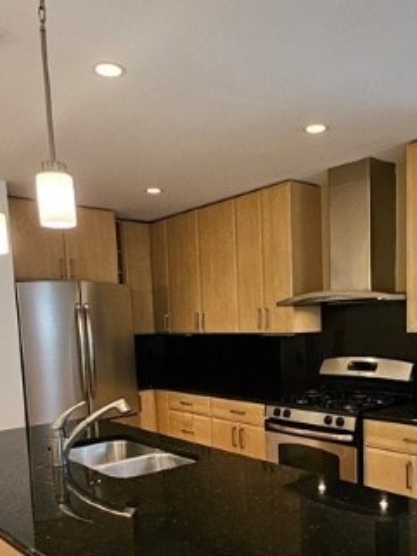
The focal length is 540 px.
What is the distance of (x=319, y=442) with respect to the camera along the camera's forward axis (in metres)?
3.14

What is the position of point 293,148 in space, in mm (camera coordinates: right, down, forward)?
(509, -697, 3304)

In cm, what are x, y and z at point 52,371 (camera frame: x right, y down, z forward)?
(-112, 72, 403)

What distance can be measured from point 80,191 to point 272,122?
1.82 m

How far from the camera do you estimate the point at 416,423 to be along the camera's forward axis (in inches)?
105

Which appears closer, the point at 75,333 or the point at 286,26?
the point at 286,26

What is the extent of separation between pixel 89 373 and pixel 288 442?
166 centimetres

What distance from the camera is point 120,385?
172 inches

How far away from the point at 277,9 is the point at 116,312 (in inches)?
115

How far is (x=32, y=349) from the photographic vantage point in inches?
157

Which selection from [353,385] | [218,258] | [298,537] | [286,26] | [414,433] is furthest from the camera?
[218,258]

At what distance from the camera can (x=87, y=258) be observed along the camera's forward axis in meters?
4.66

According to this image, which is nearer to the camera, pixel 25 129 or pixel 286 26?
pixel 286 26

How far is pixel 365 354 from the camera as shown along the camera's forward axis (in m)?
3.74

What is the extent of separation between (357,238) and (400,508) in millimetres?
2309

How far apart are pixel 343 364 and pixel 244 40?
233cm

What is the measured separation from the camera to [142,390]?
4847 mm

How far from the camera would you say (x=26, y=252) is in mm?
4321

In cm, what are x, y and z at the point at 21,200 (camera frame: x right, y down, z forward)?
(-134, -50, 438)

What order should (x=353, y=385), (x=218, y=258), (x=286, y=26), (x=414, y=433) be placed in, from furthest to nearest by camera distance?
(x=218, y=258) > (x=353, y=385) > (x=414, y=433) > (x=286, y=26)

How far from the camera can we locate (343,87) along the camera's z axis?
98.0 inches

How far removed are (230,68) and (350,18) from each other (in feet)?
1.77

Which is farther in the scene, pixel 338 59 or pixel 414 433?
pixel 414 433
